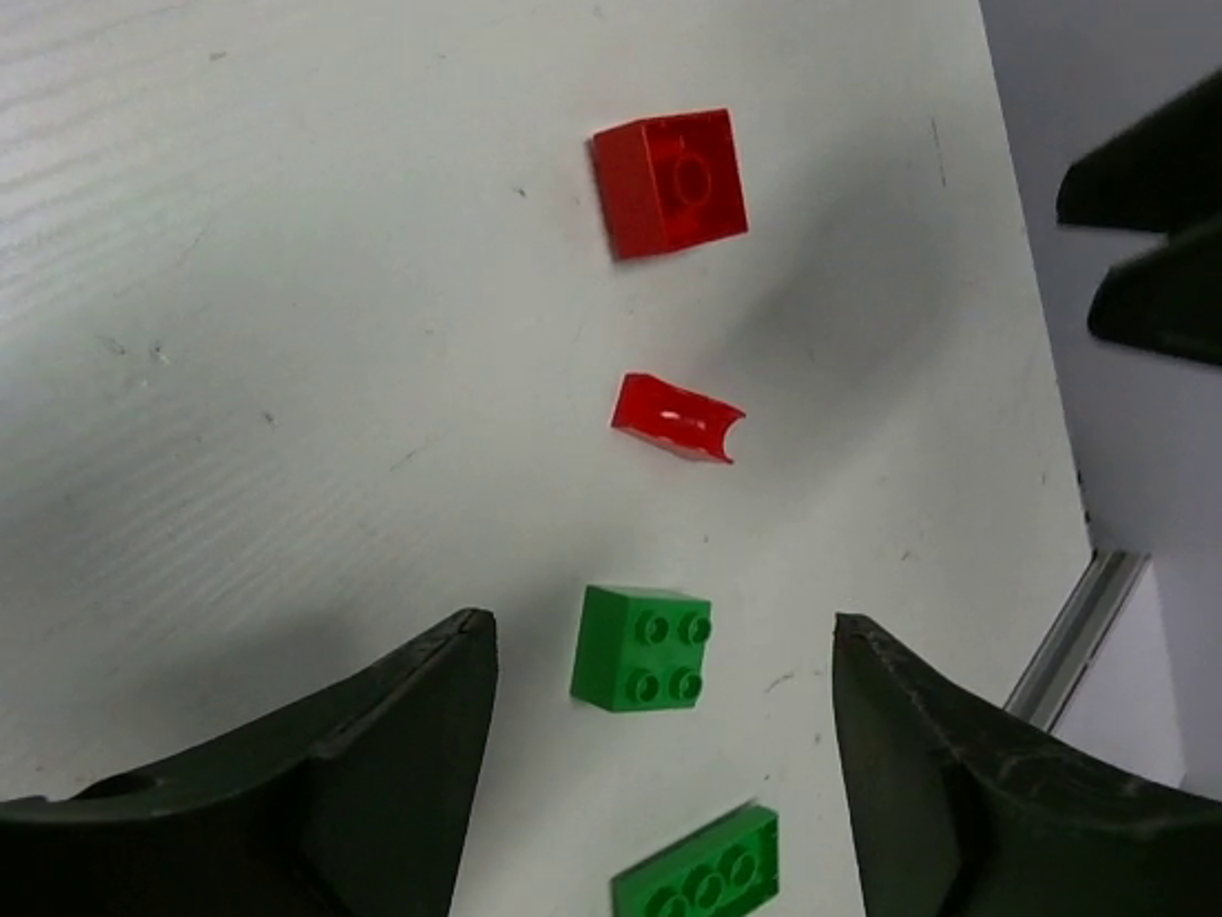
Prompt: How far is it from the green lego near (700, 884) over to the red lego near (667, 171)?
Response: 210 mm.

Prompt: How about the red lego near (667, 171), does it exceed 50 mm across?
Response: No.

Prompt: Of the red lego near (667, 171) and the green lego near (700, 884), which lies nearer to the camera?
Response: The red lego.

